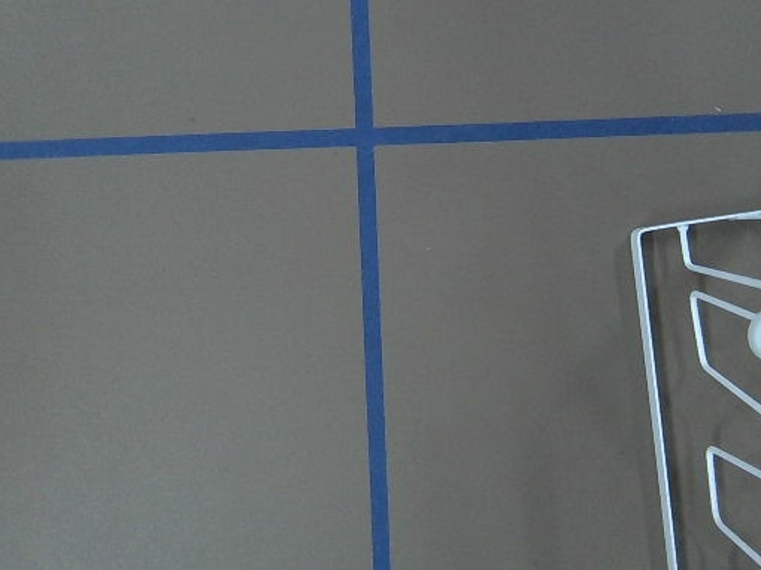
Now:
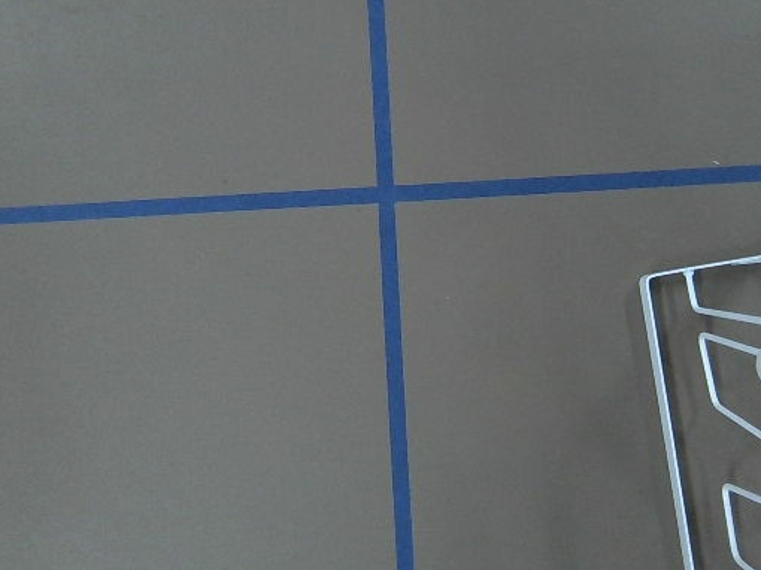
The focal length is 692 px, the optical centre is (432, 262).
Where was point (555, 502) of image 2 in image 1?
[534, 461]
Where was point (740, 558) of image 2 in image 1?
[720, 520]
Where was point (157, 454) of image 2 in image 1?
[124, 404]
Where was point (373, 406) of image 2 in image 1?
[348, 360]
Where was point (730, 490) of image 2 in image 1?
[714, 453]
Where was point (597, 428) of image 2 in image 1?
[580, 388]
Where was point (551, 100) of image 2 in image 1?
[544, 38]
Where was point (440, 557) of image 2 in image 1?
[415, 513]
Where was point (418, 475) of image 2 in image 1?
[393, 431]
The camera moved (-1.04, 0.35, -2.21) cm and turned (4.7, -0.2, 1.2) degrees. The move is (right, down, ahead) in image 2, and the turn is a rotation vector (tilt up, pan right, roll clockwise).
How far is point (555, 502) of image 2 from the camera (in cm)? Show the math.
In image 1: (534, 461)
Lens distortion: small
Without the rotation = (534, 461) rotated by (-4.7, 0.2, -1.2) degrees = (544, 522)
Parallax in y = 522 - 502 = 20 px
Pixels from centre = 522 - 262 = 260 px
Depth = (focal length * move down - pixels from centre * move ahead) / parallax = (692 * 0.35 - 260 * (-2.21)) / 20 = (242.2 - (-574.6)) / 20 = 816.8 / 20 = 40.8 cm
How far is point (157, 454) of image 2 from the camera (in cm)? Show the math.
In image 1: (124, 404)
Lens distortion: small
Without the rotation = (124, 404) rotated by (-4.7, 0.2, -1.2) degrees = (124, 471)
Parallax in x = 124 - 157 = -33 px
Pixels from centre = 124 - 432 = -308 px
Depth = (focal length * move right - pixels from centre * move ahead) / parallax = (692 * (-1.04) - (-308) * (-2.21)) / (-33) = (-719.68 - 680.68) / (-33) = -1400.36 / (-33) = 42.4 cm
